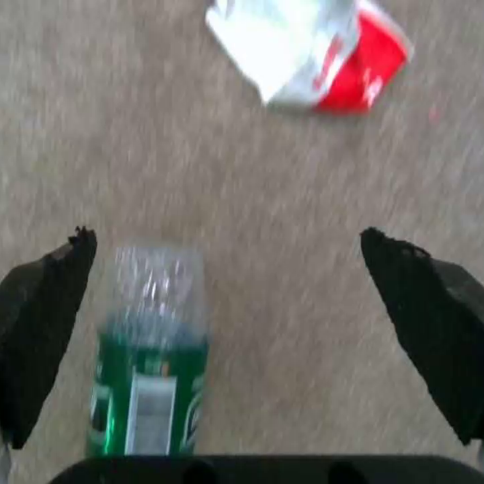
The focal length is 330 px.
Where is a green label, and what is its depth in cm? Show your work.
Location: (148, 388)
Endpoints: (93, 394), (199, 404)
Size in the image = √((199 - 93)² + (404 - 394)²) = 106 px
Physical size ≈ 5.3 cm
Distance = focal length · physical size / size in the image = 330 · 5.3 / 106 = 16.5 cm
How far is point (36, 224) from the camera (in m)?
0.216
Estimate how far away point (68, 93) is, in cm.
22.5
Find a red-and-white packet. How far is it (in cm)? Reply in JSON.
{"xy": [323, 54], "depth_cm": 20.5}
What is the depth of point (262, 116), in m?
0.234
